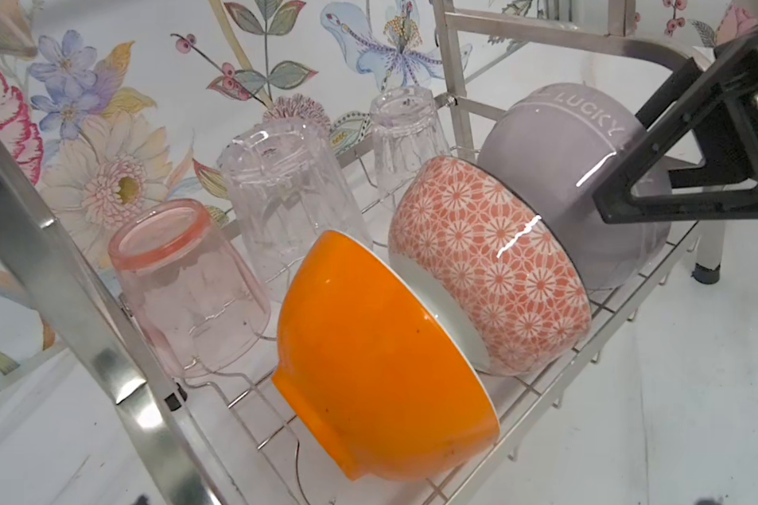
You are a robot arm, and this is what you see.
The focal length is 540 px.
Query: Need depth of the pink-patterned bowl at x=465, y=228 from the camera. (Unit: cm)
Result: 23.9cm
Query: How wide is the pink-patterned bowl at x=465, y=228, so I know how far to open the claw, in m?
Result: 0.050m
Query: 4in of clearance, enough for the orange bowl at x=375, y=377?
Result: Yes
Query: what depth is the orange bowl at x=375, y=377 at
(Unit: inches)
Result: 8.4in
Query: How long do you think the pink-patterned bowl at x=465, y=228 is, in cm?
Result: 10.2cm
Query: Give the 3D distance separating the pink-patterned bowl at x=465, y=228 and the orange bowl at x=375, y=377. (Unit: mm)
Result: 72mm
